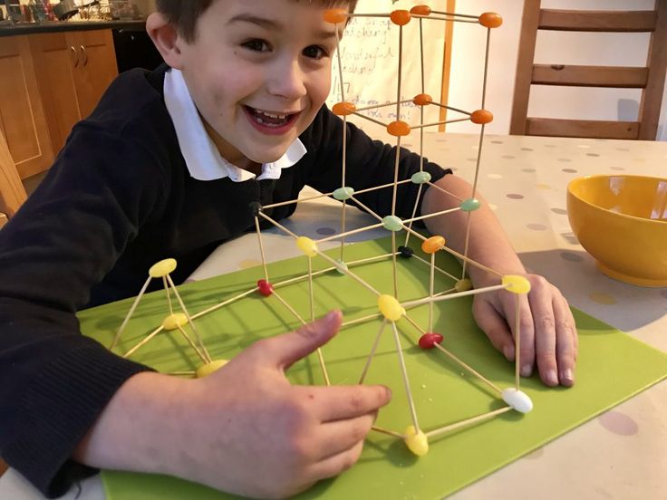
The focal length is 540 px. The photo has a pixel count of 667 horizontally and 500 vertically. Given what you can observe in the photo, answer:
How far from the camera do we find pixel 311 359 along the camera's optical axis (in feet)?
1.50

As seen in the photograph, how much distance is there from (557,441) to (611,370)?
0.11 meters

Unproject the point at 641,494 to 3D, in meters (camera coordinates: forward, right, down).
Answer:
(0.34, 0.19, 0.15)

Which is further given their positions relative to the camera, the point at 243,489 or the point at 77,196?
the point at 77,196

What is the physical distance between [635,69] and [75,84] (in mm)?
2339

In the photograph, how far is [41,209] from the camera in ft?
1.60

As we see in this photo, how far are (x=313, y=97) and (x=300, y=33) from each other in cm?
11

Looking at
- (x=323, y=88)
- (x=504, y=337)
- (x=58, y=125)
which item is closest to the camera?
(x=504, y=337)

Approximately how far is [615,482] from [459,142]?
0.89 meters

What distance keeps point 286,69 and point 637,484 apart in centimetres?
48

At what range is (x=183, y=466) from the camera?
1.09 ft

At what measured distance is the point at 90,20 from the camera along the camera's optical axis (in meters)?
2.87

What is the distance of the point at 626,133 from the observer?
1474mm

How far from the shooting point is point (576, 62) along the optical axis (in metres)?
2.25

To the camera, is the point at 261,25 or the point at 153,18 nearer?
the point at 261,25

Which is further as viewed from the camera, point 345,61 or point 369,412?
point 345,61

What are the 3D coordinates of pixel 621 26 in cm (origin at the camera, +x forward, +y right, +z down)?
(141, 75, -59)

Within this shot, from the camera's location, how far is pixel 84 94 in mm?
2600

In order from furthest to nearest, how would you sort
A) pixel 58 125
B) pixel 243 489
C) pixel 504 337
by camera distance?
pixel 58 125
pixel 504 337
pixel 243 489

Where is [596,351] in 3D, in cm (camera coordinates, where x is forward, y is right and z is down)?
(47, 23, 9)

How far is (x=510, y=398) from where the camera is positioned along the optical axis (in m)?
0.41

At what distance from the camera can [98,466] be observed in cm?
34

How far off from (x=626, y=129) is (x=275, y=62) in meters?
1.25
